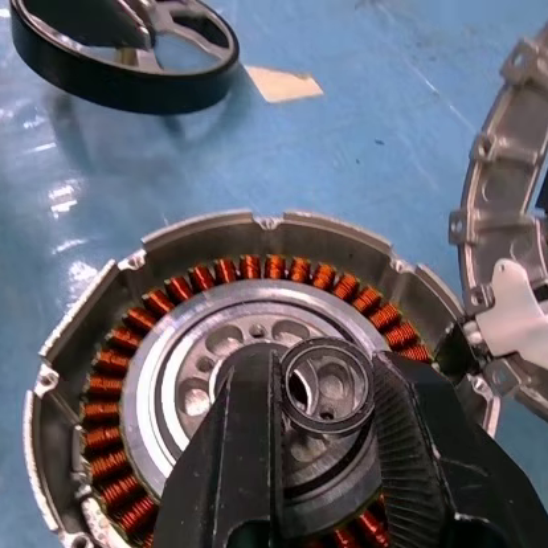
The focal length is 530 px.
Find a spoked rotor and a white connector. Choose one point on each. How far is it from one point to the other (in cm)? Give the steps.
Spoked rotor: pixel (131, 91), depth ≈ 17.8 cm
White connector: pixel (515, 326), depth ≈ 10.7 cm
Offset across the image ≈ 12.6 cm
Depth offset = 17.8 - 10.7 = 7.1 cm
Distance = sqrt(offset across the image^2 + depth offset^2) = sqrt(12.6^2 + 7.1^2) = 14.5 cm
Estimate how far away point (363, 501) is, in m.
0.10
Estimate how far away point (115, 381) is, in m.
0.12
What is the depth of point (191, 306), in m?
0.12
